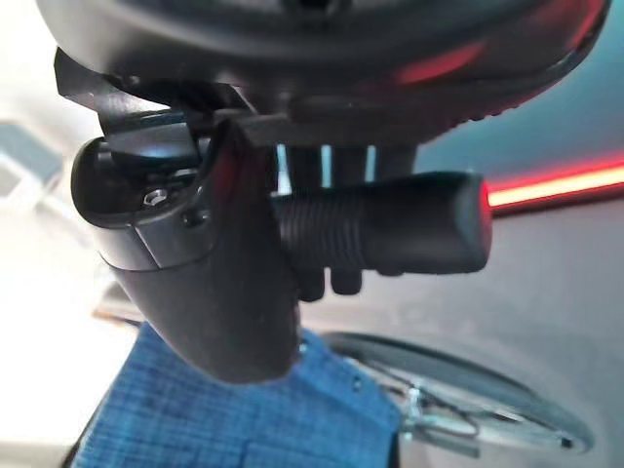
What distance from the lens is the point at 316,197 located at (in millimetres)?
81

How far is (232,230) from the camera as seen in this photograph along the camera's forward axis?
0.060 metres

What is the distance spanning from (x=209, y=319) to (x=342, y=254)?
0.037 metres

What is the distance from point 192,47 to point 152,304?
5.0 centimetres

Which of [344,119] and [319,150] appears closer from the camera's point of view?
[344,119]

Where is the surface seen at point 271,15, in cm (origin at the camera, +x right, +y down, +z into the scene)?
(-0.5, -3.1, 4.0)

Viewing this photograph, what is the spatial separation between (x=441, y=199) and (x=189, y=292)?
0.207ft

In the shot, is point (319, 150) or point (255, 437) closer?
point (319, 150)

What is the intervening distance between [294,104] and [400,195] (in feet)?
0.117

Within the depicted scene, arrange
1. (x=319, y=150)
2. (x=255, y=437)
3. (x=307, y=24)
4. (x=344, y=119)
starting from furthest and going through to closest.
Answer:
1. (x=255, y=437)
2. (x=319, y=150)
3. (x=344, y=119)
4. (x=307, y=24)

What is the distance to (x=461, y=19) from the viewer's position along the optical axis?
40 mm

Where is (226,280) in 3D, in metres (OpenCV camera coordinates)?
(-0.018, 0.008, 0.064)

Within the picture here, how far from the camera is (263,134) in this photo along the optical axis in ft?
0.226

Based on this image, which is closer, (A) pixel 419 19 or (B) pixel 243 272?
(A) pixel 419 19

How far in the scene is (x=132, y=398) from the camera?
146 mm

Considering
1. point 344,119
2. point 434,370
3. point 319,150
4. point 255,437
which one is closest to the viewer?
point 344,119

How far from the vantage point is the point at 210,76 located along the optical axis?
48mm

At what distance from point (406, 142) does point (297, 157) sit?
4.6cm

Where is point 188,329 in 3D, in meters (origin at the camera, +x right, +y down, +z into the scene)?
(-0.028, 0.020, 0.069)

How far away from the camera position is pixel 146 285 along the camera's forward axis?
6.2 centimetres

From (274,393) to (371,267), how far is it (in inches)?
5.86

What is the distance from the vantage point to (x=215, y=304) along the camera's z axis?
6.6 centimetres

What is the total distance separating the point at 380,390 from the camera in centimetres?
29.9
